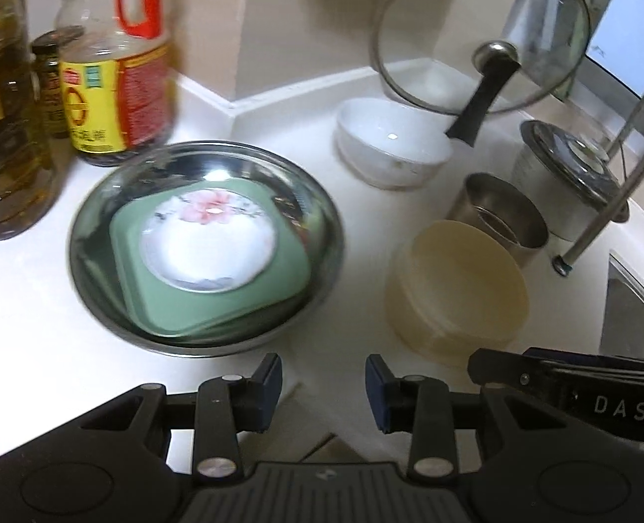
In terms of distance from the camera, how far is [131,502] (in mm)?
45

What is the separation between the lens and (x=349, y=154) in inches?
14.34

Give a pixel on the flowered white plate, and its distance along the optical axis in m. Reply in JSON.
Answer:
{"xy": [210, 240], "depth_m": 0.293}

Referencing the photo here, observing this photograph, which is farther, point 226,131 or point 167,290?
point 226,131

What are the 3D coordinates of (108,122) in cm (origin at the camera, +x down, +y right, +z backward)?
(-13.3, -20.2, -29.2)

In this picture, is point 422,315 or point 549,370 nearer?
point 549,370

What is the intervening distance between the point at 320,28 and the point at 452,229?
0.874 feet

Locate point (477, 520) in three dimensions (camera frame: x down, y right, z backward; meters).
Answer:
(0.040, 0.024, -0.043)

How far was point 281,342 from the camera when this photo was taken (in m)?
0.266

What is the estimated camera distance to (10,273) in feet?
0.782

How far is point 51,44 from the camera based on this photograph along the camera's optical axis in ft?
0.858

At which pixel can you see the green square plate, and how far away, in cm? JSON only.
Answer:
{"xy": [135, 295], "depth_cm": 24.6}

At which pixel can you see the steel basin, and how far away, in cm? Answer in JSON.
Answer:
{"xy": [96, 234], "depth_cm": 25.6}

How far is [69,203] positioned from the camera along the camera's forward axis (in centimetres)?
29.9

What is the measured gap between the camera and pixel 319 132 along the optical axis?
44.5 cm

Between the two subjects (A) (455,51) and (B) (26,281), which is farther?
(A) (455,51)

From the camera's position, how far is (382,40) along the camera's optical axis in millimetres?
470

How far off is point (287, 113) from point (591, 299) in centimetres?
44.6

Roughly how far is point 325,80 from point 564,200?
0.339 metres

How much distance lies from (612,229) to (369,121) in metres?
0.509

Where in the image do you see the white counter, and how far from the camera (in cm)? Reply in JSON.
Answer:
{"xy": [12, 304], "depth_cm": 22.3}
